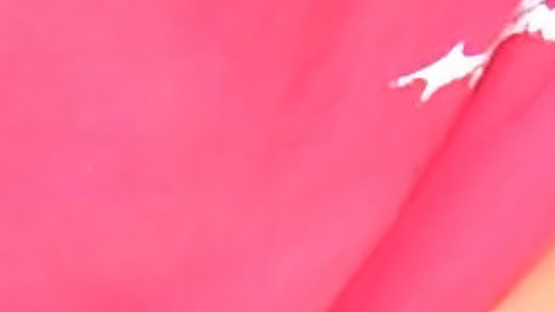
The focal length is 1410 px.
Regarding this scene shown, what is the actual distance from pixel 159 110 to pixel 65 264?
2.71 inches

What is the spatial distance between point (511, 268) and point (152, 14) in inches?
6.00

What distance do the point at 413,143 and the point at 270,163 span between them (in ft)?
0.112

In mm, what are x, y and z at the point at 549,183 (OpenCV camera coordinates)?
(68, 7, 350)

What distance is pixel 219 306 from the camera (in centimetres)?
35.7

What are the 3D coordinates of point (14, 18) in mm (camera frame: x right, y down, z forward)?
(-48, -25, 263)

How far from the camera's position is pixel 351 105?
30.0 centimetres

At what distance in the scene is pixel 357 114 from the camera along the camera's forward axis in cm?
30.3

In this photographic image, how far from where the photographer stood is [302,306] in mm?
358

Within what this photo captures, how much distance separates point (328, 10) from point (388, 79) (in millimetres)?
30

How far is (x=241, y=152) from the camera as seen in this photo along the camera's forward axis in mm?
300

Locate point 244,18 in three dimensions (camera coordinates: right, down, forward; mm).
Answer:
(-6, -26, 265)

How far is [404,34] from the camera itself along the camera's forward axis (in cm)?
28.9

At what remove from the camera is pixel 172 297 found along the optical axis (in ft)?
1.153

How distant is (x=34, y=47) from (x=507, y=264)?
155 millimetres

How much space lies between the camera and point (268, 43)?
27.4 cm

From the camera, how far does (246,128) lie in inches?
11.52
